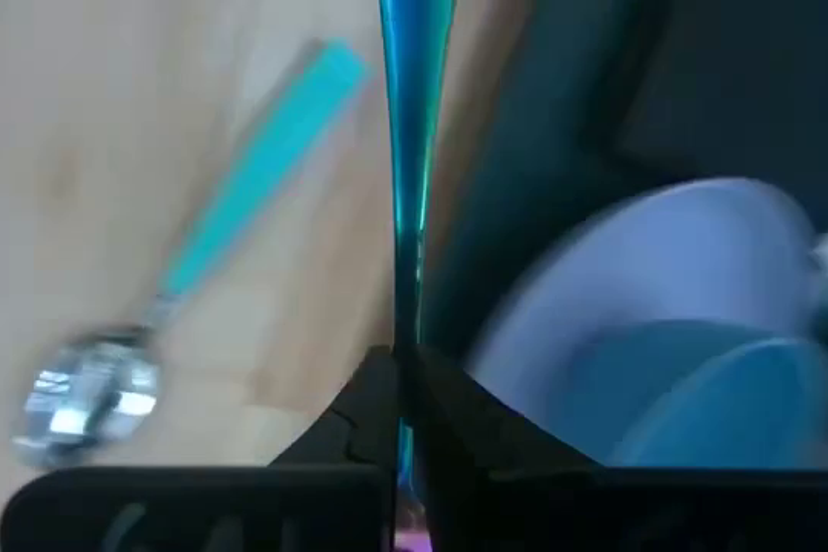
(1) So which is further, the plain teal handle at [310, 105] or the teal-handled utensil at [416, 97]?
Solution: plain teal handle
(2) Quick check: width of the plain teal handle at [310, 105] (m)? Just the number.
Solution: 0.018
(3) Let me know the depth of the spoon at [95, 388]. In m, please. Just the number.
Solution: 0.212
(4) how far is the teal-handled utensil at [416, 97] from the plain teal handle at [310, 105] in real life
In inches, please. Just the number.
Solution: 4.5
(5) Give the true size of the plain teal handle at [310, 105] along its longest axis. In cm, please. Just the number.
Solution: 12.2
